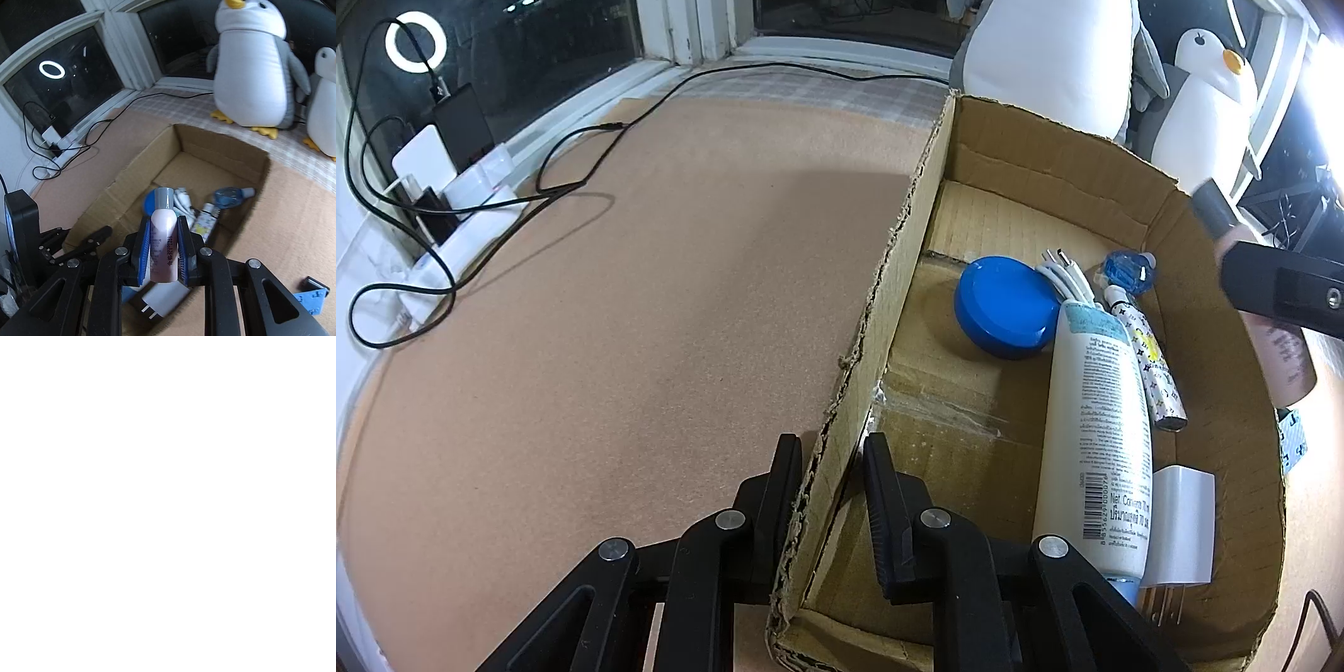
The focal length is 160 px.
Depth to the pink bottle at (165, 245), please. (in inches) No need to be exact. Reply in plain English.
The pink bottle at (165, 245) appears at a camera distance of 4 inches.
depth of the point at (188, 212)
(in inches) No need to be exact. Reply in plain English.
Relative to the camera, the point at (188, 212) sits at a depth of 8 inches.
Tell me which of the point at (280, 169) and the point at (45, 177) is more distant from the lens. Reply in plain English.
Between the point at (280, 169) and the point at (45, 177), the more distant from the lens is the point at (45, 177).
